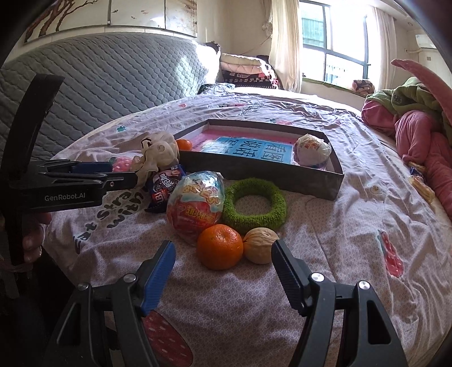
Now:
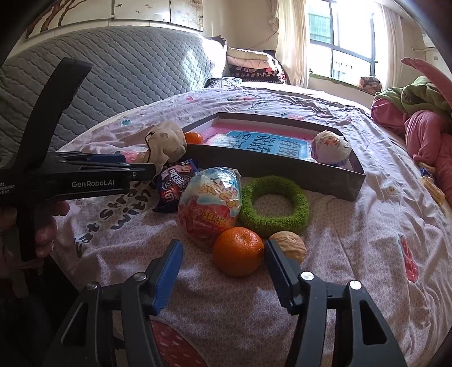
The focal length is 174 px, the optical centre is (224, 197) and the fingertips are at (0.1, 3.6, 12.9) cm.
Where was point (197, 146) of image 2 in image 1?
[186, 152]
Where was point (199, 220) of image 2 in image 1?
[182, 215]
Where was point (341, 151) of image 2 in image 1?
[321, 154]
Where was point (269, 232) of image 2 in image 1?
[247, 228]
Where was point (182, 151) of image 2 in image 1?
[172, 157]
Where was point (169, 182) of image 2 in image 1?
[159, 185]
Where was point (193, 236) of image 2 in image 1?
[179, 232]
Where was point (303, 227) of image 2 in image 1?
[280, 224]
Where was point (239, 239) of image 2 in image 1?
[219, 237]
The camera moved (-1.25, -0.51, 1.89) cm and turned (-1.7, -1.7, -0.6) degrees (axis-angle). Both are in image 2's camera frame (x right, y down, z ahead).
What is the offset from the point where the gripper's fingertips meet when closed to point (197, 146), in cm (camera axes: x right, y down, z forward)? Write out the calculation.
In image 1: (186, 152)
Lens distortion: small
Without the rotation = (186, 152) rotated by (1.7, 1.7, 0.6) degrees = (192, 146)
Parallax in x = 192 - 197 = -5 px, too small to triangulate
Depth by eye ≈ 22.6 cm
Right of the camera ≈ -3.6 cm
Down from the camera ≈ -6.9 cm
Offset = (right, down, depth) - fingertips = (-3.6, -6.9, 22.6) - (0.1, 3.6, 12.9) = (-3.7, -10.5, 9.7) cm
Between the fingers? no
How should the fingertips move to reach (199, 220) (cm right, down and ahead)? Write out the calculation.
In image 1: (182, 215)
Lens distortion: small
Without the rotation = (182, 215) rotated by (1.7, 1.7, 0.6) degrees = (187, 209)
Parallax in x = 187 - 199 = -12 px
Pixels from centre = 187 - 224 = -37 px
Depth = (focal length × move right - pixels from centre × move ahead) / parallax = (174 × (-1.25) - (-37) × 1.89) / (-12) = (-217.5 - (-69.93)) / (-12) = -147.57 / (-12) = 12.3 cm
Right of the camera = (x - centre x) × depth / focal length = (199 - 224) × 12.3 / 174 = -1.8 cm
Down from the camera = (y - centre y) × depth / focal length = (220 - 197) × 12.3 / 174 = 1.6 cm
Offset = (right, down, depth) - fingertips = (-1.8, 1.6, 12.3) - (0.1, 3.6, 12.9) = (-1.9, -2.0, -0.6) cm
Between the fingers? no
